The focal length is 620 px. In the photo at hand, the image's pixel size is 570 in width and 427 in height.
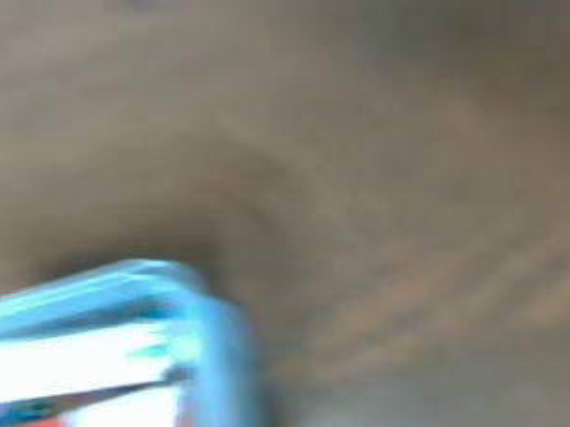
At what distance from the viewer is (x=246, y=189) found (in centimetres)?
35.3

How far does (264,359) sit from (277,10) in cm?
20.3

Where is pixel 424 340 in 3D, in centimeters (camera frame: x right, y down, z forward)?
(7.1, 6.4, 31.5)

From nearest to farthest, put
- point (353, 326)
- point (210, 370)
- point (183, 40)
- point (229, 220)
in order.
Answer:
1. point (210, 370)
2. point (353, 326)
3. point (229, 220)
4. point (183, 40)

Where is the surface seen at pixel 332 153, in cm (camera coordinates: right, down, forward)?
(2.7, -3.4, 34.4)

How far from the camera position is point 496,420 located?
11.80 inches

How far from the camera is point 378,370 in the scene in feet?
1.042

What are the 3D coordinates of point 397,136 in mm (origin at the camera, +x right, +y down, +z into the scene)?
(62, -42, 337)

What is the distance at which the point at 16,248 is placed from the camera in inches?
15.05

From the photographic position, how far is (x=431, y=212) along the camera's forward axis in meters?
0.325

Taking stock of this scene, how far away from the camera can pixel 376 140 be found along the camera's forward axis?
1.112 feet

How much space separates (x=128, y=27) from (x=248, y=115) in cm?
10.4

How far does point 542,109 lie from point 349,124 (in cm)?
10.2

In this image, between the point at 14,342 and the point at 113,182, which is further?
the point at 113,182

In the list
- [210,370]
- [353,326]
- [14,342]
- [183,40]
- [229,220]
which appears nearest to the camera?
[14,342]

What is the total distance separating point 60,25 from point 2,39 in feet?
0.142

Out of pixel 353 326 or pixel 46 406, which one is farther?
pixel 353 326

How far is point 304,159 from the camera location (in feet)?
1.140

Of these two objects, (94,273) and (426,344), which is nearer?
(426,344)

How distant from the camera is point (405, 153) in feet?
1.095

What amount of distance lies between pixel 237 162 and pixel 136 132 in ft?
0.225

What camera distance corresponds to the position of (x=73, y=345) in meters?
0.269

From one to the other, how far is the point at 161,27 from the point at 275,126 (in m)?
0.102
